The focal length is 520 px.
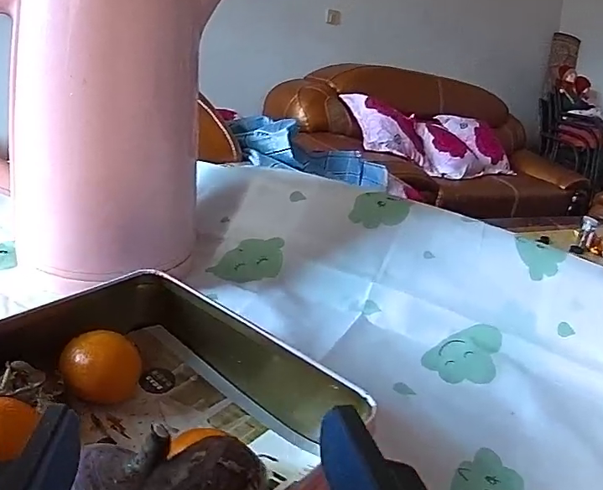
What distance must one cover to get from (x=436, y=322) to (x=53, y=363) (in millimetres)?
251

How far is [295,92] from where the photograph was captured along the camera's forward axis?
2.570m

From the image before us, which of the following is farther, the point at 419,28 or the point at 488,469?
the point at 419,28

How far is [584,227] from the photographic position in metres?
1.713

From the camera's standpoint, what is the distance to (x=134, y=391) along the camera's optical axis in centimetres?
22.9

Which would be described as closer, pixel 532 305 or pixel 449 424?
pixel 449 424

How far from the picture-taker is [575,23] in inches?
150.55

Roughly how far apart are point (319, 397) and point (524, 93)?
14.386 ft

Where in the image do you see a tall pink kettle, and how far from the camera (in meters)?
[108, 116], 0.288 meters

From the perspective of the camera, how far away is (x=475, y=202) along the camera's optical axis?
2.449m

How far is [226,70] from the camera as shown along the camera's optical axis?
2562 millimetres

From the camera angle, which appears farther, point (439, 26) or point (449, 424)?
point (439, 26)

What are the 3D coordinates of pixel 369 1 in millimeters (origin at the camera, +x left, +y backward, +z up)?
(-465, -2867, 1464)

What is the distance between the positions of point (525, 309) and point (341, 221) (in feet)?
0.518

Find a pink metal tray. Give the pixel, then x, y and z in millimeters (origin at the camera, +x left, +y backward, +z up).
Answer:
(267, 367), at (15, -238, -58)

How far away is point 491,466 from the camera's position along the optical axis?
24.0 cm

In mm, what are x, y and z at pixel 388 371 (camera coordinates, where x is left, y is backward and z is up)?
(-55, -305, -75)

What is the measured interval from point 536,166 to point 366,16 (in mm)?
1462

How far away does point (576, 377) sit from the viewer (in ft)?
1.047
